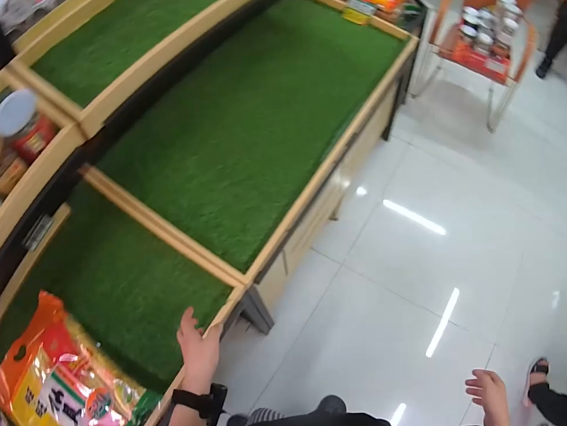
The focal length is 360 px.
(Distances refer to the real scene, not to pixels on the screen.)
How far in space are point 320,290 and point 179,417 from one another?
1090 millimetres

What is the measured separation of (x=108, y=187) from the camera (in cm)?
90.3

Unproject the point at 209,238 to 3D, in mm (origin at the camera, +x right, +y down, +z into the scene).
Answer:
(-196, 66, 925)

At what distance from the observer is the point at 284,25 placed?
1.223 meters

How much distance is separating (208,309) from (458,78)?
85.66 inches

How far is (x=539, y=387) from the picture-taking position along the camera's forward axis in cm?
110.8

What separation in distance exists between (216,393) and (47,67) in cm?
73.0

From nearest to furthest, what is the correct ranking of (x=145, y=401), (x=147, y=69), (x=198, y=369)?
(x=198, y=369), (x=147, y=69), (x=145, y=401)

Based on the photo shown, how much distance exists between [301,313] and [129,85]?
108.2 centimetres

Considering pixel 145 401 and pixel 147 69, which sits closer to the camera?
pixel 147 69

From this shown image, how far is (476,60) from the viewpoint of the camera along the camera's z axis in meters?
1.478

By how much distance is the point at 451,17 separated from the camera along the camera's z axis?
5.138 ft

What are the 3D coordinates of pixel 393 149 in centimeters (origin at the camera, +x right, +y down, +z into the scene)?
(59.5, -34.7, 185.2)

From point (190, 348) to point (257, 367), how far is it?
36.56 inches

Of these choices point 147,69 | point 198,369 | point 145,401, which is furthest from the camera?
point 145,401

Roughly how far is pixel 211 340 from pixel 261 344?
928 millimetres

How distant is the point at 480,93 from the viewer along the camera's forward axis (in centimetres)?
202.7

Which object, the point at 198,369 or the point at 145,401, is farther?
the point at 145,401

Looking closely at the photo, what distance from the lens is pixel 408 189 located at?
192.8 cm

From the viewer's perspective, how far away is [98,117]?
1.904 feet

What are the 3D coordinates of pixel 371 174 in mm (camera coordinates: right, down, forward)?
(471, -207, 1869)

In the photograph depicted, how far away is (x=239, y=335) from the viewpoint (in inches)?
54.86
